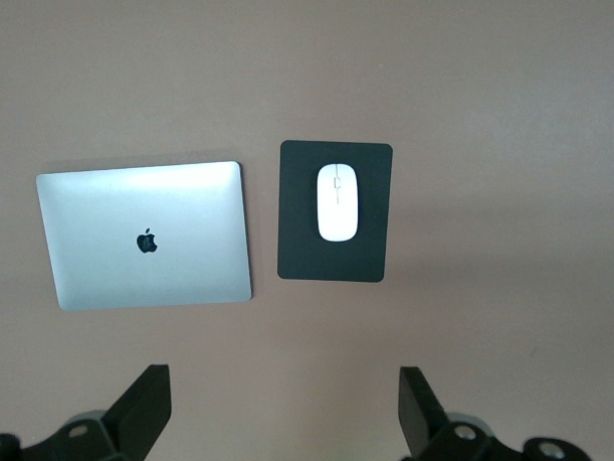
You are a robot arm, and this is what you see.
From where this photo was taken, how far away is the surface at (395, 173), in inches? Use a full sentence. The camera is separated from the surface at (395, 173) by 22.8 inches.
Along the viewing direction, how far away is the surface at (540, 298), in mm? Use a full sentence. The camera sees the surface at (540, 298) at a depth of 607 millimeters.
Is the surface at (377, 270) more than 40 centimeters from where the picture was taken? yep
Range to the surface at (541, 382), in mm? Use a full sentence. Measured from the camera, the surface at (541, 382) is 629 millimeters away.
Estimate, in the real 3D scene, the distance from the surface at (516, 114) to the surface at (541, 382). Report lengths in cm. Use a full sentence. In the real scene, the surface at (516, 114) and the surface at (541, 382) are separated by 43.2 centimeters, point to point.
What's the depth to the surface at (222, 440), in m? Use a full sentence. The surface at (222, 440) lies at roughly 0.646 meters from the camera.
